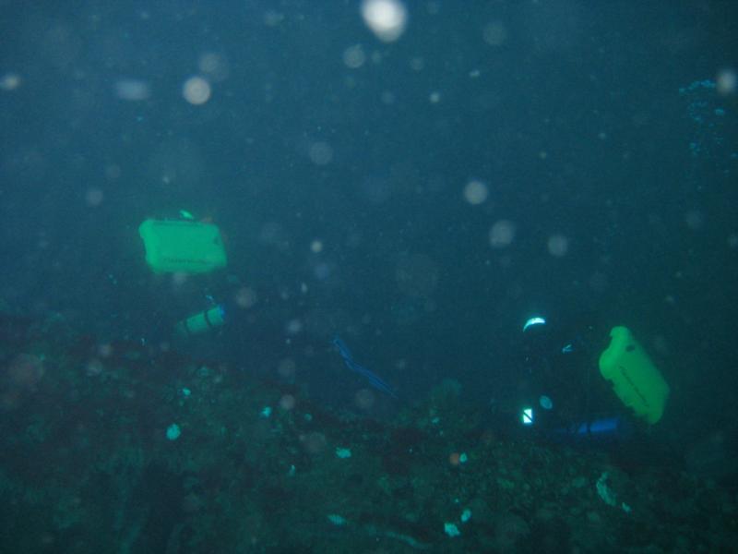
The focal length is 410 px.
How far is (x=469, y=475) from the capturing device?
376 centimetres

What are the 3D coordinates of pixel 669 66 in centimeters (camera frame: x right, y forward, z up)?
(767, 1045, 538)

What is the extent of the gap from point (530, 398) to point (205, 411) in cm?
390

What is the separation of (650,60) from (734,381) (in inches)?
320

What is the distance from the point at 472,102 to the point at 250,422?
8.89m

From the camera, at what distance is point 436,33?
30.9 feet

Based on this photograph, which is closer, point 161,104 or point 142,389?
point 142,389

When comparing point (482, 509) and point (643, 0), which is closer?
point (482, 509)

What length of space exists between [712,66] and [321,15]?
1042cm

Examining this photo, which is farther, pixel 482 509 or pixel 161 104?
pixel 161 104

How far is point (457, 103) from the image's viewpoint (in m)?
9.80

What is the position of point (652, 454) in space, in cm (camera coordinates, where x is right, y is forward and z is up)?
(336, 484, -210)

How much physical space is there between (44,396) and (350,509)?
2904mm

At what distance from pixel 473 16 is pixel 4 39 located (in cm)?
983

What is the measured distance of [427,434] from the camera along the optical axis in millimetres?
4113

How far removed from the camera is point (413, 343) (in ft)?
30.4

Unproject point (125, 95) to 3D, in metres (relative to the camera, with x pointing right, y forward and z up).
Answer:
(-5.22, 8.79, 3.90)

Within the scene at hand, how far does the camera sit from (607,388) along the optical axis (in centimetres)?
539

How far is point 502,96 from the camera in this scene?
984 centimetres

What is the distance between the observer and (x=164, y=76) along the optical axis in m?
8.92

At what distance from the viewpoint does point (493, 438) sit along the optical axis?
13.1 feet
